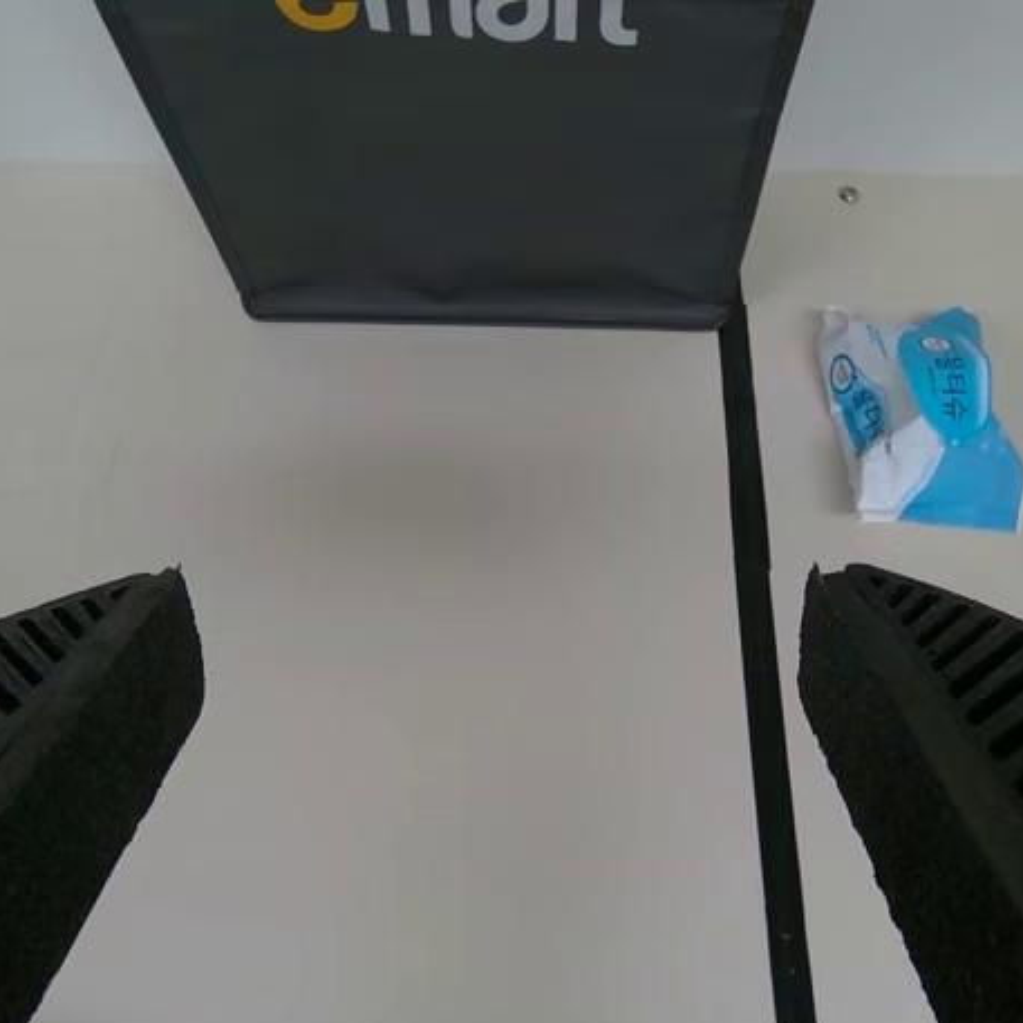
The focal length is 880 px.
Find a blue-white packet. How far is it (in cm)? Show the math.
Pixel: (932, 457)
Endpoints: (841, 440), (991, 400)
Span in pixels = √((991 - 841)² + (440 - 400)²) = 155 px
True span ≈ 7.9 cm
Depth = focal length · true span / span in pixels = 880 · 7.9 / 155 = 44.9 cm
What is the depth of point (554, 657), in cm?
45.1
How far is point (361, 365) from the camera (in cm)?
52.6
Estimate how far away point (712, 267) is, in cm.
50.1
